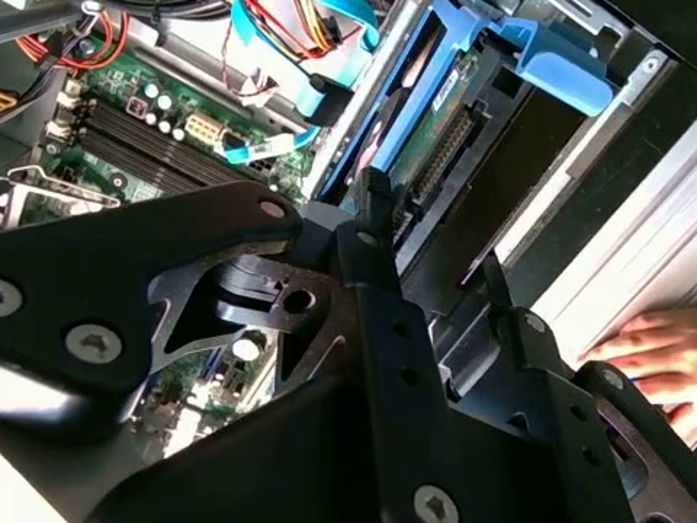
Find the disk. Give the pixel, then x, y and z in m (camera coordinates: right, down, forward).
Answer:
(449,128), at (0.024, -0.032, 0.138)

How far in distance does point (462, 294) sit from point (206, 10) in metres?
0.229

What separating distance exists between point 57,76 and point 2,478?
0.353 meters

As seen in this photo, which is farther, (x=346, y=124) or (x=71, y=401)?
(x=346, y=124)

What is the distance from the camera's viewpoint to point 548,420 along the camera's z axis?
90mm

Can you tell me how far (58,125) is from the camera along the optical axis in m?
0.351

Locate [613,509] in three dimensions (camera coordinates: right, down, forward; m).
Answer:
(0.037, 0.034, 0.077)

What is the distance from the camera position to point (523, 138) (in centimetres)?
13.2

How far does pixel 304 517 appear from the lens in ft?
0.212

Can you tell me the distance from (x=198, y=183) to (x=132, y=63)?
0.262 ft

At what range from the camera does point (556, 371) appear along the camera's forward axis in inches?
4.38

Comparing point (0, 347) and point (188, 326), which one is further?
point (188, 326)

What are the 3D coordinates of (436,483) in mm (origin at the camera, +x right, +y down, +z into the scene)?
(11, 26, 68)

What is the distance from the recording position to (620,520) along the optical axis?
0.247 feet

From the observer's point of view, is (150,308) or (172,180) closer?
(150,308)

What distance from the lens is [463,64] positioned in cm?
14.7

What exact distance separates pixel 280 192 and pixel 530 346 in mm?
282

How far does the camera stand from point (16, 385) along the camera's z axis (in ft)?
0.210
